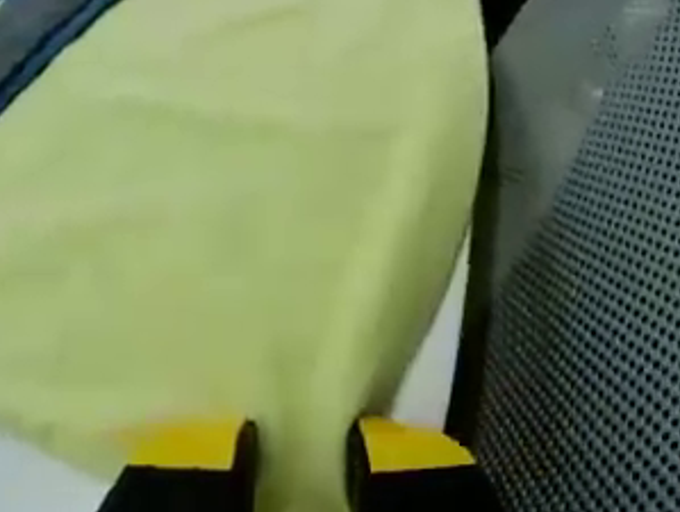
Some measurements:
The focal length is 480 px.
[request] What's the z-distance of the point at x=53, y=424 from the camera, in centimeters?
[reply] roughly 12.6 cm
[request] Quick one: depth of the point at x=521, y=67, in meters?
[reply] roughly 0.196 m
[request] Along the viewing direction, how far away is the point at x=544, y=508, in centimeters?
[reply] roughly 11.1 cm
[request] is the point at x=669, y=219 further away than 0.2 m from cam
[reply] nope
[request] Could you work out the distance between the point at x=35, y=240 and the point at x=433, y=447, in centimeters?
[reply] roughly 16.1 cm
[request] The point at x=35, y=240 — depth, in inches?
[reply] roughly 6.4 in
